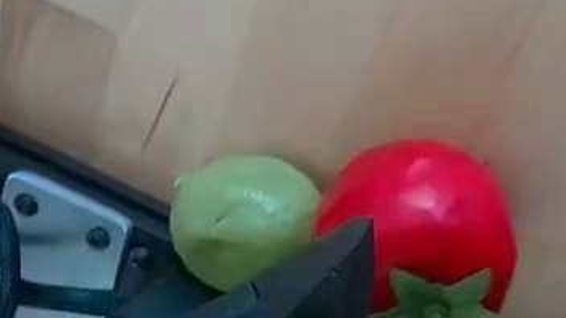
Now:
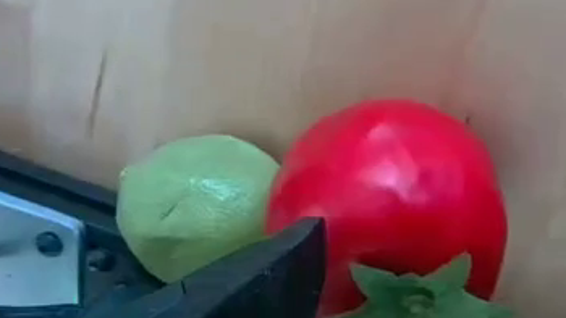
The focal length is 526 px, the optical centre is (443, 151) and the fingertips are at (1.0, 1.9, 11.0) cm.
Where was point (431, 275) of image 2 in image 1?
[456, 285]
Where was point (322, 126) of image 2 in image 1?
[367, 156]
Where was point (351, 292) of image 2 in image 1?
[384, 295]
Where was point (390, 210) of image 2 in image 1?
[427, 227]
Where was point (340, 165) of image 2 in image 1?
[387, 187]
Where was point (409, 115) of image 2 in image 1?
[445, 153]
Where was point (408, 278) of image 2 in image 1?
[436, 287]
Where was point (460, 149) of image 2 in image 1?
[485, 184]
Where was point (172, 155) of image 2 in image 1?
[228, 168]
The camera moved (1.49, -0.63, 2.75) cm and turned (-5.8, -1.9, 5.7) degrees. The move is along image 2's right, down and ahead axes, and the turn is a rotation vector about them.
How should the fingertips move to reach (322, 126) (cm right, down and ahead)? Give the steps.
Same point in image 1: (367, 156)
Lens distortion: small
Without the rotation = (367, 156) rotated by (5.8, 1.9, -5.7) degrees = (383, 109)
Shift in x = 383 - 322 = 61 px
Pixels from centre = 383 - 443 = -60 px
Depth = (focal length * move right - pixels from centre * move ahead) / shift = (526 * 1.49 - (-60) * 2.75) / 61 = (783.74 - (-165)) / 61 = 948.74 / 61 = 15.6 cm
Right of the camera = (x - centre x) * depth / focal length = (322 - 443) * 15.6 / 526 = -3.6 cm
Down from the camera = (y - centre y) * depth / focal length = (126 - 151) * 15.6 / 526 = -0.7 cm
Offset = (right, down, depth) - fingertips = (-3.6, -0.7, 15.6) - (1.0, 1.9, 11.0) = (-4.6, -2.6, 4.6) cm
Would closing now pinch that exact spot? no
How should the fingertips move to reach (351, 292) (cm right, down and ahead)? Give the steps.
Same point in image 1: (384, 295)
Lens distortion: small
Without the rotation = (384, 295) rotated by (5.8, 1.9, -5.7) degrees = (414, 243)
Shift in x = 414 - 351 = 63 px
Pixels from centre = 414 - 443 = -29 px
Depth = (focal length * move right - pixels from centre * move ahead) / shift = (526 * 1.49 - (-29) * 2.75) / 63 = (783.74 - (-79.75)) / 63 = 863.49 / 63 = 13.7 cm
Right of the camera = (x - centre x) * depth / focal length = (351 - 443) * 13.7 / 526 = -2.4 cm
Down from the camera = (y - centre y) * depth / focal length = (292 - 151) * 13.7 / 526 = 3.7 cm
Offset = (right, down, depth) - fingertips = (-2.4, 3.7, 13.7) - (1.0, 1.9, 11.0) = (-3.4, 1.8, 2.7) cm
Would closing now pinch that exact spot? no
